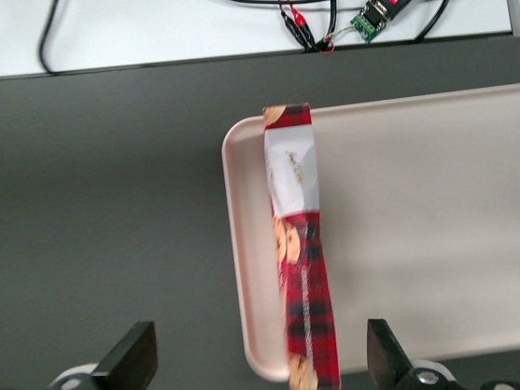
How far ahead of the fingertips is the tray at <449, 190>, measured along the gripper's pointing direction? No need to be exact. Write numbers in words. twenty-one centimetres
Before grasping the tray at <449, 190>, does the gripper need to go left? no
